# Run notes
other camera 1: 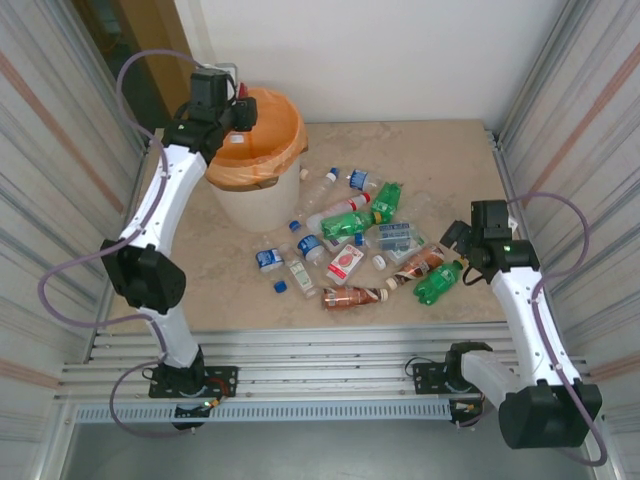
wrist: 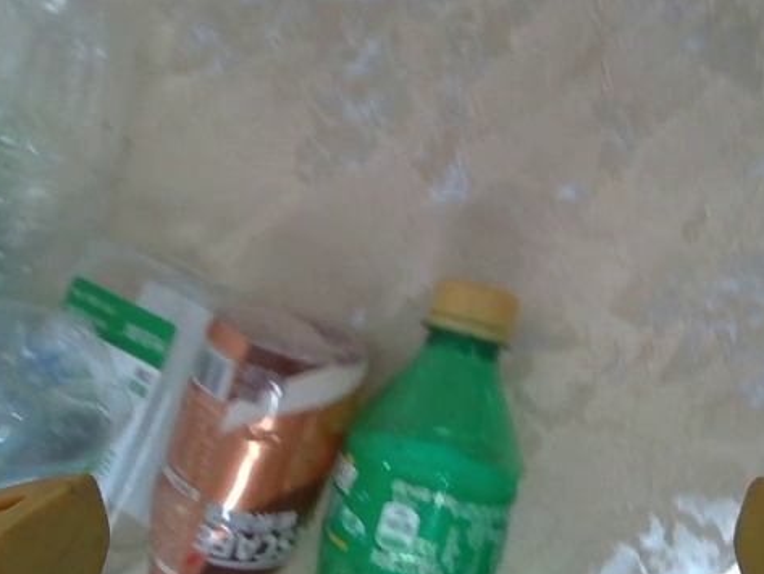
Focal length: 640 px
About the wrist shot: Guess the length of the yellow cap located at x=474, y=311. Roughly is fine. 3 centimetres
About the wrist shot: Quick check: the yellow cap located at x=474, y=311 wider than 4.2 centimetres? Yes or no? No
